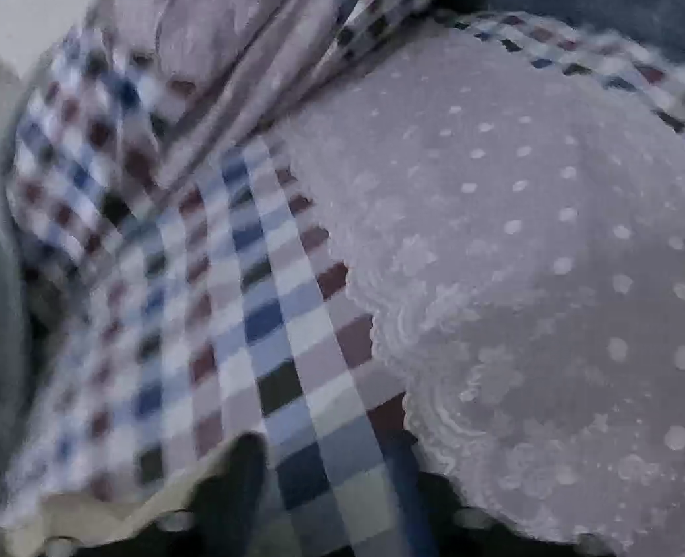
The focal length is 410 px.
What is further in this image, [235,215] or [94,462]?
[235,215]

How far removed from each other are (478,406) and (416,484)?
0.077m

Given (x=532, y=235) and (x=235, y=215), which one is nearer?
(x=532, y=235)

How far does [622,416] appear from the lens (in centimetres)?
12.4

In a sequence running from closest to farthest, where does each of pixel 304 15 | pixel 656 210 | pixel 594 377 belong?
pixel 594 377
pixel 656 210
pixel 304 15

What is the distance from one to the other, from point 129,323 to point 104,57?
0.865 feet

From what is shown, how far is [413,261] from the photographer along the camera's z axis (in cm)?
21.8

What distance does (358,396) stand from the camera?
18.2 cm

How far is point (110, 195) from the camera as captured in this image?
0.356m

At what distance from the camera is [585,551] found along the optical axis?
0.057 metres

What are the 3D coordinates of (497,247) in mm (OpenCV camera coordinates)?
(80, -18, 199)

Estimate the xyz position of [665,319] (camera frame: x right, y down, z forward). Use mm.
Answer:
(142, 11, 136)

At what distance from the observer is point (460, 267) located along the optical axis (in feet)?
0.661

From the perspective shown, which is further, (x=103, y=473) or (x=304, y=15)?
(x=304, y=15)

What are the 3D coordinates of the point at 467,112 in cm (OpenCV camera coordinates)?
(9.6, -13.0, 28.5)

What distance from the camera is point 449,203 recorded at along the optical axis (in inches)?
9.18

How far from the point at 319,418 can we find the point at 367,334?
48mm

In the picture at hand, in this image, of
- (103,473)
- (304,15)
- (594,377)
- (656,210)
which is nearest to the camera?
(594,377)

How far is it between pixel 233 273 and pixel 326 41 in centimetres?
24.4

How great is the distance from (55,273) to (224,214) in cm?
22.5

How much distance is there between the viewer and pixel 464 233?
0.700 feet

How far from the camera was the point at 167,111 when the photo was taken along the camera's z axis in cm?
33.4
